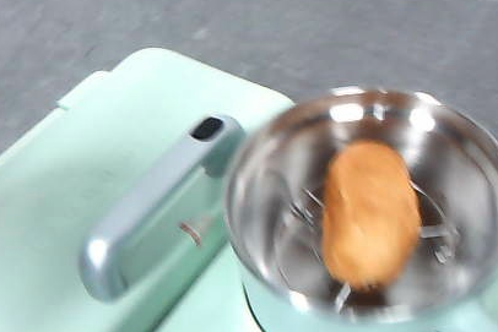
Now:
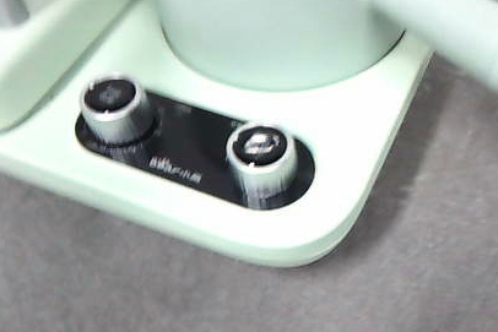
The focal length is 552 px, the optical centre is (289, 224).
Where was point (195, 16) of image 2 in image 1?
[275, 320]
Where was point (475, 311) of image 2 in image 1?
out of view
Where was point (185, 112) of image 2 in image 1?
out of view
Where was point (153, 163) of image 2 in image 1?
out of view
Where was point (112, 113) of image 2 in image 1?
out of view
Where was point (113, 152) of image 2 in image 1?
out of view
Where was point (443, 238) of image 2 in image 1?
out of view
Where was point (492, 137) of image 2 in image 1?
out of view
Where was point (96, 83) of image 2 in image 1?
out of view
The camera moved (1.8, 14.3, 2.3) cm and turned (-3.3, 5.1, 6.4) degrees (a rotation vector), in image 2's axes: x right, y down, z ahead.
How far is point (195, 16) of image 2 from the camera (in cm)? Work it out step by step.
Same point in image 1: (275, 320)
Lens distortion: small
Corrected for the turn = (275, 320) rotated by (3.3, -5.1, -6.4) degrees = (235, 292)
Shift in y = 292 - 16 = 276 px
Pixels from centre = 292 - 224 = 68 px
Depth = (focal length * move down - pixels from centre * move ahead) / shift = (552 * 14.3 - 68 * 2.3) / 276 = (7893.6 - 156.4) / 276 = 7737.2 / 276 = 28.0 cm
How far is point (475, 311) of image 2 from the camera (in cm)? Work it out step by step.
Same point in image 1: out of view, so can't triangulate
Depth ~ 29.1 cm
